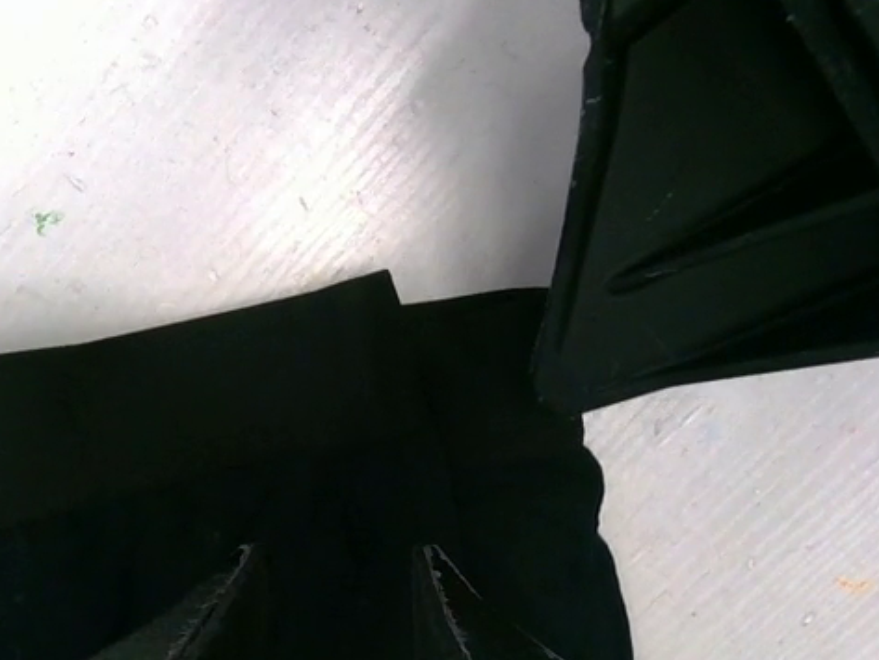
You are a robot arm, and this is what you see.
Is the black cloth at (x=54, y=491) inside 9.9cm of the manipulator's finger tips? Return JSON.
Answer:
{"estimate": true}
